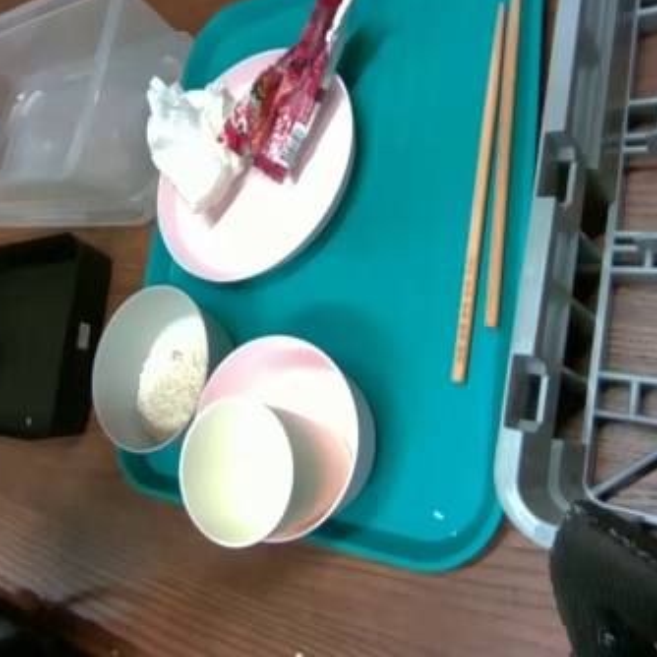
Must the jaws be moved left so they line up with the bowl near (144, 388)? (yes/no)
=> yes
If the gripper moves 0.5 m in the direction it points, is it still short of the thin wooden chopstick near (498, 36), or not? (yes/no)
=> no
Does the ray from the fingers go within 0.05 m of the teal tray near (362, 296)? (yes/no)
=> no
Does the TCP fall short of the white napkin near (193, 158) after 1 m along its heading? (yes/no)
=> no
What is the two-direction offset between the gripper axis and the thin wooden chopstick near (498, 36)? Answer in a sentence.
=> For a straight-on approach to the thin wooden chopstick near (498, 36), shift the end effector 0.155 m to the right and 0.057 m up.
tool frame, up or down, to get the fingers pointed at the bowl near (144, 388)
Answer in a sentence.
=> In the gripper frame, the vertical direction toward the bowl near (144, 388) is down.
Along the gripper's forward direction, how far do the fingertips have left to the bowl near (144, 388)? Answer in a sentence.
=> The along-axis distance from the fingertips to the bowl near (144, 388) works out to 0.360 m.
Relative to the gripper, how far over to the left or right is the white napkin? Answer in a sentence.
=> The side offset from the fingertips to the white napkin works out to 0.044 m to the left.
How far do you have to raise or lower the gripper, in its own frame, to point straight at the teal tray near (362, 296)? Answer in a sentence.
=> For the arm to point straight at the teal tray near (362, 296), its up/down shift in gripper coordinates is 0.100 m down.
